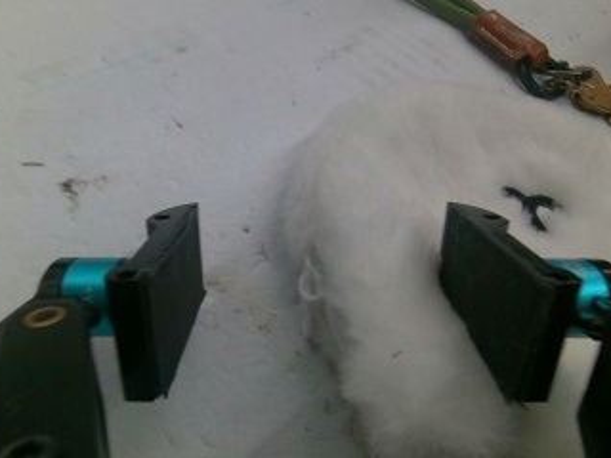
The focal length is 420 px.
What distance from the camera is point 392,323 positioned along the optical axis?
88mm

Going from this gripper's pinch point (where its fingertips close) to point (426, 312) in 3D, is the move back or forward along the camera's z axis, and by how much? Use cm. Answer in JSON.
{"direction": "back", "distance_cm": 2.2}

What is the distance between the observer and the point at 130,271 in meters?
0.068

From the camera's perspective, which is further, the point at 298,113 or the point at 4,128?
the point at 298,113

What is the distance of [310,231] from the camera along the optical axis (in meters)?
0.100

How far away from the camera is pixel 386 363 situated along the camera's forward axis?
83 millimetres

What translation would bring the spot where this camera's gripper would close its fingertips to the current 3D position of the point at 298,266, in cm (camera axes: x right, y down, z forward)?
(-0.6, 0.4, 0.9)

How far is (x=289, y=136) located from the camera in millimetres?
151

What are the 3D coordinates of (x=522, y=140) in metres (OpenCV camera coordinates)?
(0.081, -0.033, 0.158)

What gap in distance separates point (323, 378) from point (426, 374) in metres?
0.033

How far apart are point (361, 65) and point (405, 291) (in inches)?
5.03

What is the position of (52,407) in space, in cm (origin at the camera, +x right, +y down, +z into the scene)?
(-3.0, 2.1, 4.7)

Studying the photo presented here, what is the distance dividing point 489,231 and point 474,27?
179mm

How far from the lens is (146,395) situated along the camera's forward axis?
72 millimetres

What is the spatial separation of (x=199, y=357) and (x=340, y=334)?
3.8 centimetres

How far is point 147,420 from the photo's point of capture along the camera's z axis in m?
0.092

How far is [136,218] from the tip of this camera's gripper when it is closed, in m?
0.054

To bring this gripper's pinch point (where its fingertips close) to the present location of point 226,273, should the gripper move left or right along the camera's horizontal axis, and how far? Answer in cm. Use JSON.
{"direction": "left", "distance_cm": 2.6}

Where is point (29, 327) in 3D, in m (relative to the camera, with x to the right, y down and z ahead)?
(-0.042, 0.015, 0.060)

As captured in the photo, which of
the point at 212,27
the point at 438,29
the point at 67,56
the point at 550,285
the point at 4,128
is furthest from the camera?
the point at 438,29

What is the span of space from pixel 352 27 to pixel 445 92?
0.079 m

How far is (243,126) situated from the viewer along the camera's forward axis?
148mm

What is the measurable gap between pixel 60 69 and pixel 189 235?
3.89 inches

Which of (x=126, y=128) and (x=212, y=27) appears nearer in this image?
(x=126, y=128)

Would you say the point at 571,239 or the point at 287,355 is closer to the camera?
the point at 287,355

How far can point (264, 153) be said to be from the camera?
144mm

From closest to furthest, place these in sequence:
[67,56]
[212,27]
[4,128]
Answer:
[4,128], [67,56], [212,27]
